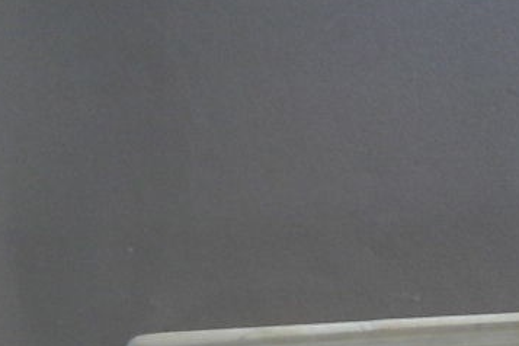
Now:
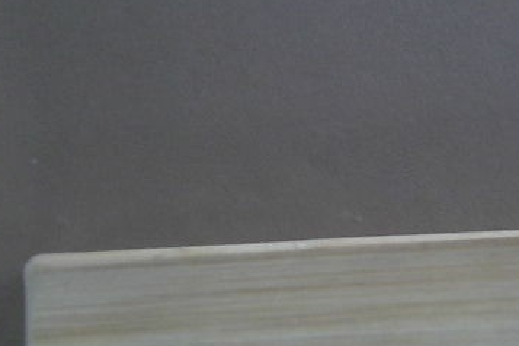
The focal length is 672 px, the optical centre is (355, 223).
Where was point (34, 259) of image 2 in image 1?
[135, 339]
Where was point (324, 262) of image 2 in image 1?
[389, 342]
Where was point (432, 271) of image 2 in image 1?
out of view
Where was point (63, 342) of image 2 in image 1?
out of view
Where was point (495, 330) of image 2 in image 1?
out of view
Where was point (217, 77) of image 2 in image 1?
[289, 173]
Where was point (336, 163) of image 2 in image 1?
[395, 248]
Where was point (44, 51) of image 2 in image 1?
[139, 152]
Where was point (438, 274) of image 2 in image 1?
out of view
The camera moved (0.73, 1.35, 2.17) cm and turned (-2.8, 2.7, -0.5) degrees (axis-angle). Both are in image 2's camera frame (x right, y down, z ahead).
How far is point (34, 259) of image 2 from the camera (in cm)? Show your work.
In image 1: (135, 339)
Lens distortion: small
Without the rotation = (135, 339) rotated by (2.8, -2.7, 0.5) degrees = (100, 305)
Parallax in x = 100 - 34 = 66 px
Pixels from centre = 100 - 355 = -255 px
Depth = (focal length * move right - pixels from centre * move ahead) / parallax = (672 * 0.73 - (-255) * 2.17) / 66 = (490.56 - (-553.35)) / 66 = 1043.91 / 66 = 15.8 cm
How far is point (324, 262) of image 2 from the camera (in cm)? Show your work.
In image 1: (389, 342)
Lens distortion: small
Without the rotation = (389, 342) rotated by (2.8, -2.7, 0.5) degrees = (356, 308)
Parallax in y = 308 - 262 = 46 px
Pixels from centre = 308 - 223 = 85 px
Depth = (focal length * move down - pixels from centre * move ahead) / parallax = (672 * 1.35 - 85 * 2.17) / 46 = (907.2 - 184.45) / 46 = 722.75 / 46 = 15.7 cm
